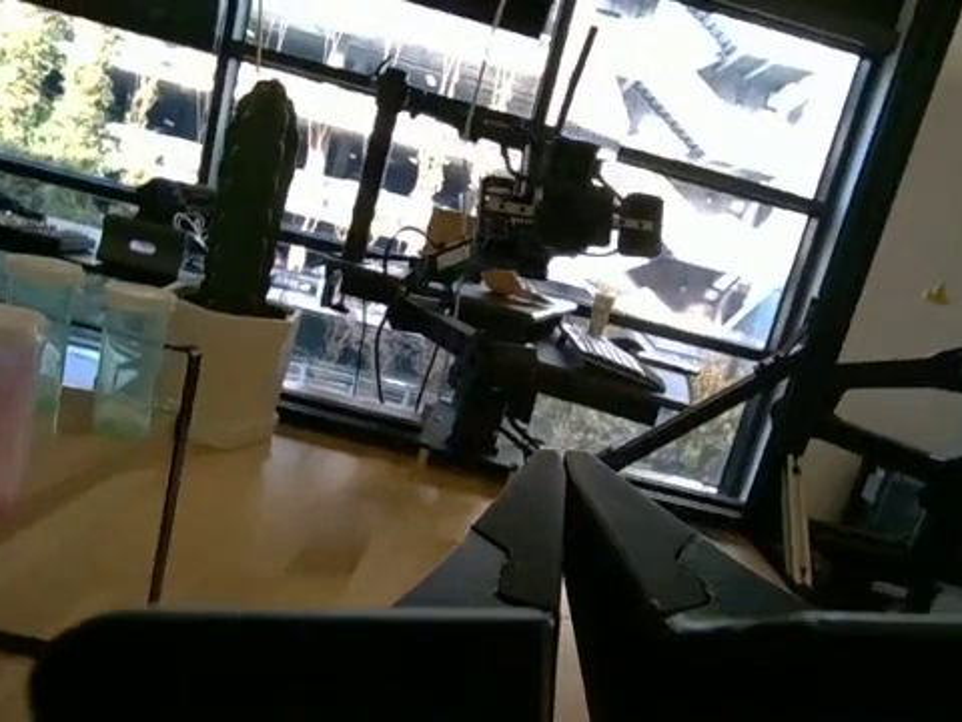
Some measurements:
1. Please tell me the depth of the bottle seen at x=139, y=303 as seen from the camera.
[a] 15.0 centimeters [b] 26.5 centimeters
b
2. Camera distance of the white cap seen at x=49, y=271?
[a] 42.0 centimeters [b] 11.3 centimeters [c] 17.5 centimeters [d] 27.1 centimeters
d
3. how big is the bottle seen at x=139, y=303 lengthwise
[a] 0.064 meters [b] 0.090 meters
a
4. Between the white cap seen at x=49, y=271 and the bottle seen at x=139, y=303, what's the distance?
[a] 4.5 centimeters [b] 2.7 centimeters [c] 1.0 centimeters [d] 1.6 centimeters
a
